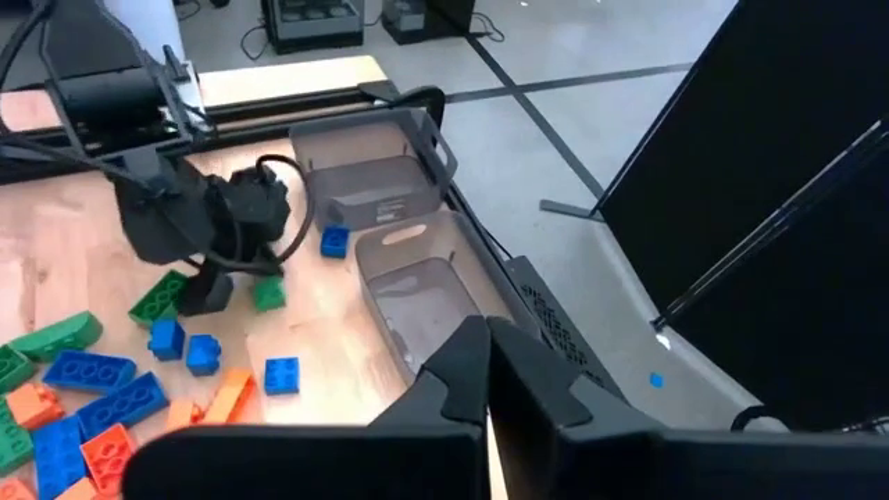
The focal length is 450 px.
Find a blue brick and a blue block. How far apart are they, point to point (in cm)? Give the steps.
Blue brick: at (282, 367), depth ~ 45.7 cm
Blue block: at (88, 372), depth ~ 42.4 cm
Difference across the image ~ 17.5 cm
Depth difference = 45.7 - 42.4 = 3.3 cm
Distance = sqrt(difference across the image**2 + depth difference**2) = sqrt(17.5**2 + 3.3**2) = 17.8 cm
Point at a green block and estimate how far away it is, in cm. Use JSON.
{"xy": [72, 334], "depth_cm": 43.0}
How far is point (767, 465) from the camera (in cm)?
3.5
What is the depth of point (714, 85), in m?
1.33
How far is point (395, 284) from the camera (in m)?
0.56
